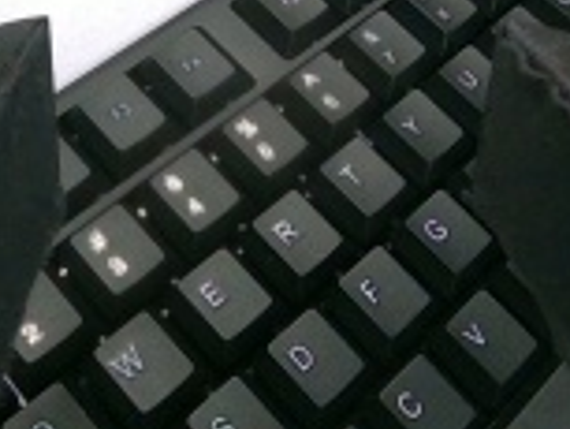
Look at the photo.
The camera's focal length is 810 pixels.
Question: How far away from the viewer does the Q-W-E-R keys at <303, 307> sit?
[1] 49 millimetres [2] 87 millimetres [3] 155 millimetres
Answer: 3

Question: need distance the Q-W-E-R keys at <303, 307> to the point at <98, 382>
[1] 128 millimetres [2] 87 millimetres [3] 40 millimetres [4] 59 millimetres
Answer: 3

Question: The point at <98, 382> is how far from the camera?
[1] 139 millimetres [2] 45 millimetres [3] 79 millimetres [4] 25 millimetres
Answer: 1

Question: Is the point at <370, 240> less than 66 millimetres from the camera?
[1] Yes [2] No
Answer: 2

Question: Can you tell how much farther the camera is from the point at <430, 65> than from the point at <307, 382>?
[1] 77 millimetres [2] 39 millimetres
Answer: 2

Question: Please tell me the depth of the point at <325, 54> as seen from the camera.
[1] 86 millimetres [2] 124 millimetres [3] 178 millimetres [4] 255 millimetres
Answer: 3

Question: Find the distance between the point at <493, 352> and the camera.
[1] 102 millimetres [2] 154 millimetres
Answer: 2

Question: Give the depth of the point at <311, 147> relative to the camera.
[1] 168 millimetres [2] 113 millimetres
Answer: 1

